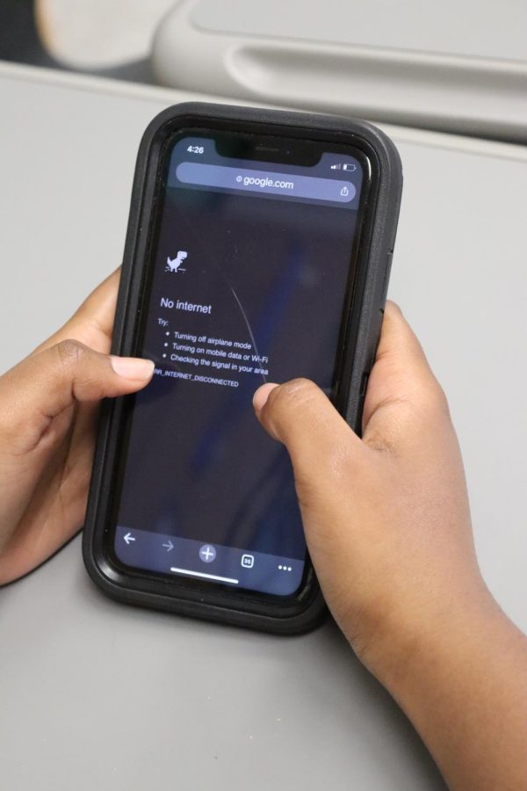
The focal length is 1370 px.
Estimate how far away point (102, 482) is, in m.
0.423
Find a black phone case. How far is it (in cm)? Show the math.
Pixel: (350, 366)
Endpoints: (166, 608), (306, 116)
Size in the image = sqrt((306 - 166)^2 + (608 - 116)^2) = 512 px
Real size ≈ 15.4 cm
Depth = focal length * real size / size in the image = 1370 * 15.4 / 512 = 41.2 cm
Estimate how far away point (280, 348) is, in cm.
41.5
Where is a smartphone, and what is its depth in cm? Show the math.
Pixel: (224, 332)
Endpoints: (184, 613), (285, 112)
Size in the image = sqrt((285 - 184)^2 + (613 - 112)^2) = 511 px
Real size ≈ 15.6 cm
Depth = focal length * real size / size in the image = 1370 * 15.6 / 511 = 41.8 cm
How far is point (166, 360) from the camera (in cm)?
42.3
